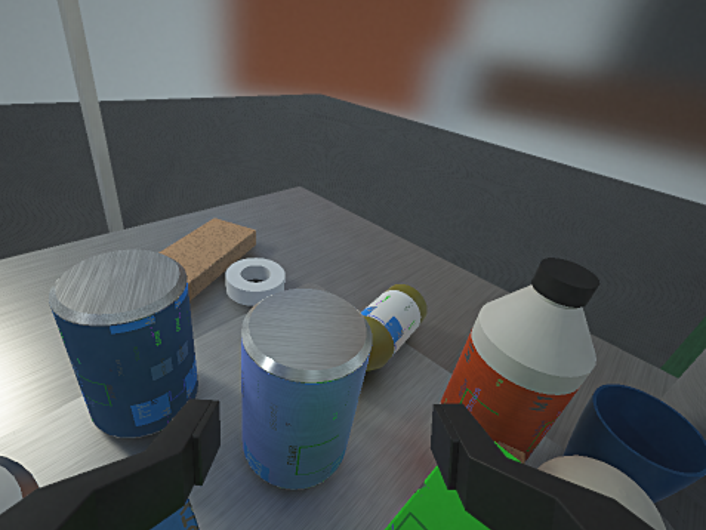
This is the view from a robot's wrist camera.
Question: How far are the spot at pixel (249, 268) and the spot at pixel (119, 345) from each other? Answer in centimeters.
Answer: 21.2

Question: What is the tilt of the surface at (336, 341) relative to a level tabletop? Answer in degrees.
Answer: 0

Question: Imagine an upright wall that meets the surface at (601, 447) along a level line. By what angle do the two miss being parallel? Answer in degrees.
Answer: 5

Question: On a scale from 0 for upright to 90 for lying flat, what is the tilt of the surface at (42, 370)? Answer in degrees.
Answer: 90

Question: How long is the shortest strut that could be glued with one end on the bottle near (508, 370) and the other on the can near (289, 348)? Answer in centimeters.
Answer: 7.1

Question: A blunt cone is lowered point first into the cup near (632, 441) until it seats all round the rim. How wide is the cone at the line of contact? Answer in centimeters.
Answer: 6.0

